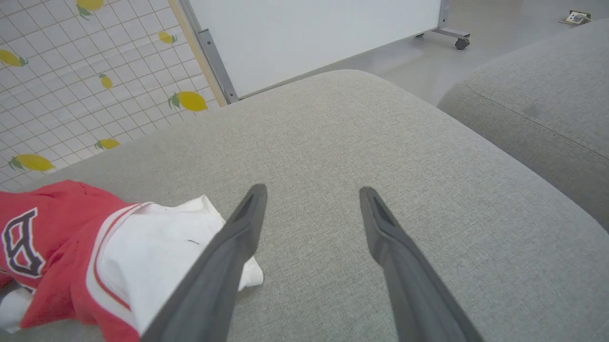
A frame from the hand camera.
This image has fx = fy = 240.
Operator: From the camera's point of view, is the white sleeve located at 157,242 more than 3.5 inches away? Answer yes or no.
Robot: yes
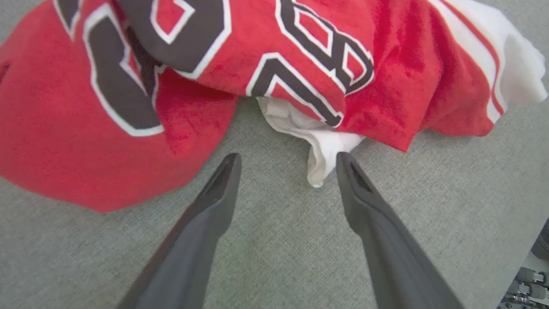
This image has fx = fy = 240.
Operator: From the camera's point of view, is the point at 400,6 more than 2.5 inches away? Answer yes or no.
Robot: yes
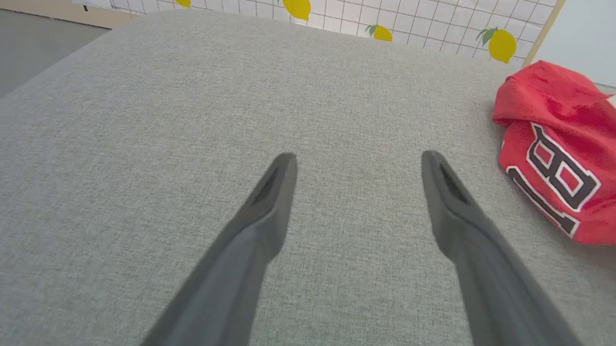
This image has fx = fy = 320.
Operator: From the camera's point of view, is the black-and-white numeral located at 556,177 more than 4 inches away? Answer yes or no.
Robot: yes
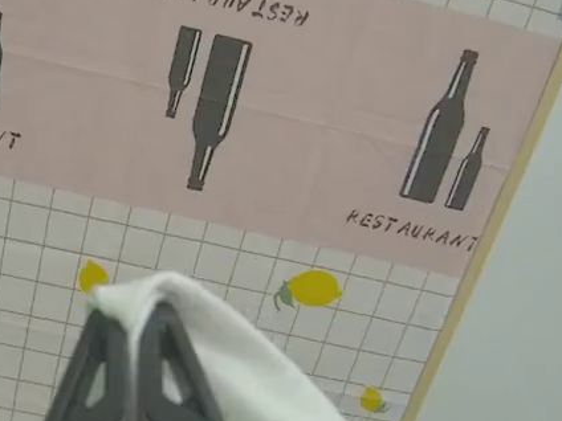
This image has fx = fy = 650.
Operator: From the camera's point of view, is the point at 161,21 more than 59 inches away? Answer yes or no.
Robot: no
